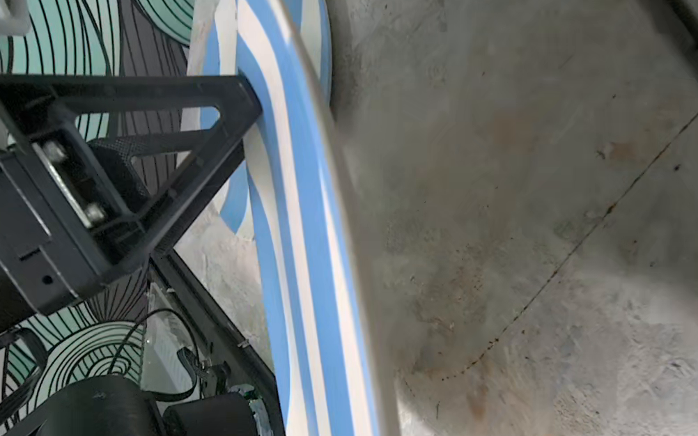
est. distance pixel (531, 210) to pixel (451, 384) (centimeters) ... 9.1
camera range to pixel (449, 12) (centimeters) ... 23.5
d(pixel (631, 32), pixel (449, 12)) (centimeters) ... 9.2
pixel (598, 72) depth (centimeters) ... 17.4
camera range to pixel (631, 32) (centimeters) ... 16.5
depth order pixel (663, 205) vs pixel (531, 210) - farther ... pixel (531, 210)
pixel (572, 71) depth from viewpoint (centimeters) ... 18.2
range to pixel (451, 384) (centimeters) ... 22.5
